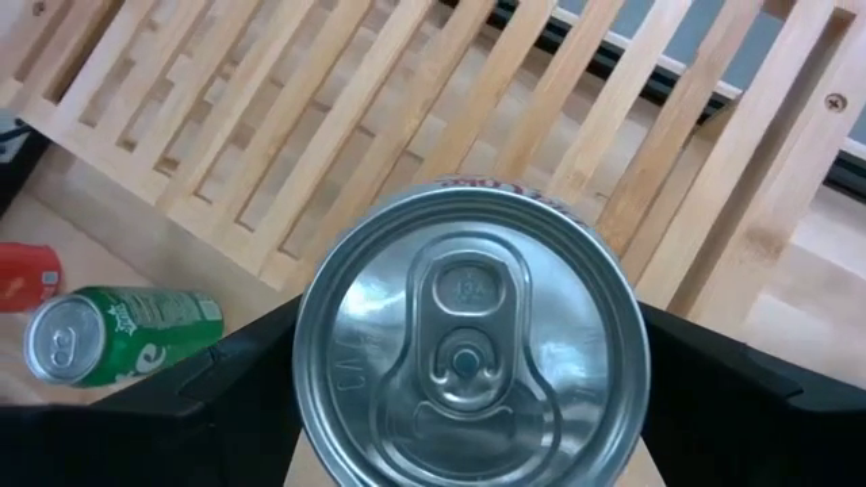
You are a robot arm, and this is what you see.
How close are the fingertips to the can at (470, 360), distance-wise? approximately 0.044 meters
